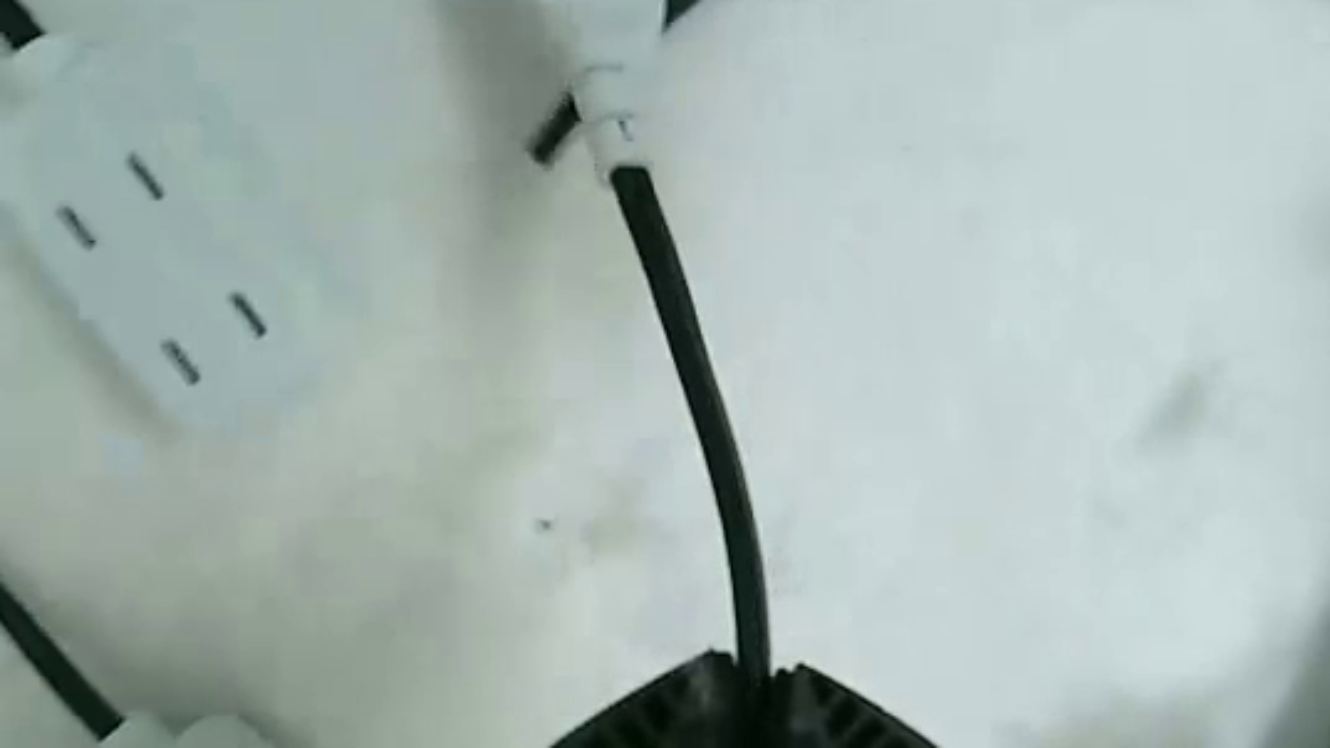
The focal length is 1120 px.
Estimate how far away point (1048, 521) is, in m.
0.191
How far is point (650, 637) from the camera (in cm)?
19.4
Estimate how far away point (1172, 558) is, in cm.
19.2
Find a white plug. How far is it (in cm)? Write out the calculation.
Position in the image: (134, 191)
Endpoints: (61, 288), (252, 152)
Size in pixels = √((252 - 61)² + (288 - 152)²) = 234 px
Physical size ≈ 3.4 cm
Depth = focal length · physical size / size in pixels = 1120 · 3.4 / 234 = 16.3 cm
